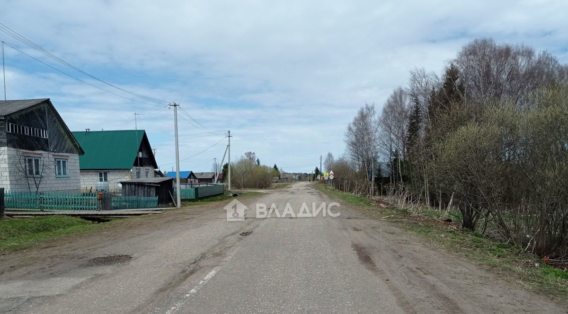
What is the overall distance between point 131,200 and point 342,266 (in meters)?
18.2

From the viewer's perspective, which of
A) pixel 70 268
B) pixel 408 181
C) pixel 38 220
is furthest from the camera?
pixel 408 181

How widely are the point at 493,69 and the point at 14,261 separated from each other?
32.3m

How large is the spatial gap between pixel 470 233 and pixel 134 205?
18327 millimetres

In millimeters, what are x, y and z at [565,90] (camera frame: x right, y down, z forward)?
(7530, -1777, 9695)

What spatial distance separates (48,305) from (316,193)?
3600 cm

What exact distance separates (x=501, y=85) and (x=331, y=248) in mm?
26461

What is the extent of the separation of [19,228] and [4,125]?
1216 centimetres

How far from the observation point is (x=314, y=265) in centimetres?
703

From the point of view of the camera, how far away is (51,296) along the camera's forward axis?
5242mm

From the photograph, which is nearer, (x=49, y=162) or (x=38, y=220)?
(x=38, y=220)

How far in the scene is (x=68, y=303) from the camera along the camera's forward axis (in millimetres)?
4895

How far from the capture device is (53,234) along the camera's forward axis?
11648 mm

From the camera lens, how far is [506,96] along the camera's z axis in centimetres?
2552

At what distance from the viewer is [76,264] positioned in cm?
732

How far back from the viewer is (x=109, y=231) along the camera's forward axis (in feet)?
40.8

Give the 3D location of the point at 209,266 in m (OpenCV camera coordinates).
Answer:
(-1.42, 2.09, 6.91)

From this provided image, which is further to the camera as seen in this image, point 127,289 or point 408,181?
point 408,181

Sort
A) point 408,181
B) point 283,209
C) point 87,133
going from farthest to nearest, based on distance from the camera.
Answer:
1. point 87,133
2. point 408,181
3. point 283,209

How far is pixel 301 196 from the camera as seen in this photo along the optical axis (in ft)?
111

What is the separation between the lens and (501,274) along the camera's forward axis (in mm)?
6461

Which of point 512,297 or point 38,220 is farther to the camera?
point 38,220

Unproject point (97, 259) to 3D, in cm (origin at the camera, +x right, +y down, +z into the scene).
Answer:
(-398, 220, 774)
